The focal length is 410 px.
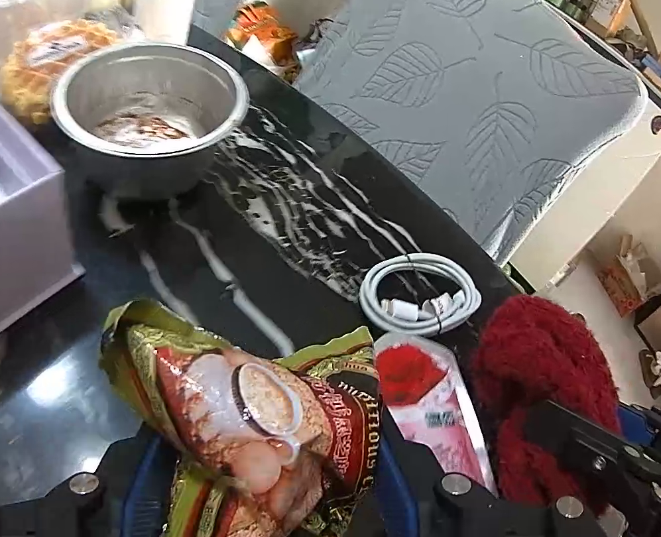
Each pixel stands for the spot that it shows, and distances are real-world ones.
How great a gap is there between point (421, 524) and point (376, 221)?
204mm

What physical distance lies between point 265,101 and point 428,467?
30.3 centimetres

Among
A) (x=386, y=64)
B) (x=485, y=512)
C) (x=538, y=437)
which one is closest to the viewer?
(x=485, y=512)

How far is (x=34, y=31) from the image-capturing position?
192 mm

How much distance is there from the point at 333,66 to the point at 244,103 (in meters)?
0.427

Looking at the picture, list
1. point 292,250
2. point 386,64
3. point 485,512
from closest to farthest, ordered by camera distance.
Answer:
point 485,512
point 292,250
point 386,64

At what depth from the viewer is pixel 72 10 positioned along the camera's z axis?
0.214 metres

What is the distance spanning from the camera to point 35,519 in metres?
0.055

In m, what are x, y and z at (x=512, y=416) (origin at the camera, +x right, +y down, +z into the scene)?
(0.079, 0.060, 0.153)

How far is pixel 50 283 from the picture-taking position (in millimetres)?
143

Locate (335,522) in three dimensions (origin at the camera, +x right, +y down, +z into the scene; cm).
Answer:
(0.4, 7.0, 9.8)

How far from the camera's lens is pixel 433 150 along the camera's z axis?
0.501 m

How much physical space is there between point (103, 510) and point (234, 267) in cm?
13.9

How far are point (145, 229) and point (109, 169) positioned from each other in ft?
0.126

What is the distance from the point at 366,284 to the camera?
203 mm

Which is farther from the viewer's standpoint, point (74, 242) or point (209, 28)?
point (209, 28)

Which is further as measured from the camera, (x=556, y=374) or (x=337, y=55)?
(x=337, y=55)

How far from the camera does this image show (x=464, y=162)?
48.5 cm

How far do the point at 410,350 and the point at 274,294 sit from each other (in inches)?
2.72

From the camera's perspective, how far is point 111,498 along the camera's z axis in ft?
0.212

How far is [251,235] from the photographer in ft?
0.688

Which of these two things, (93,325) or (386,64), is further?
(386,64)

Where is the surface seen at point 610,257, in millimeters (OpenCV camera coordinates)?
(1682, -99, 2011)
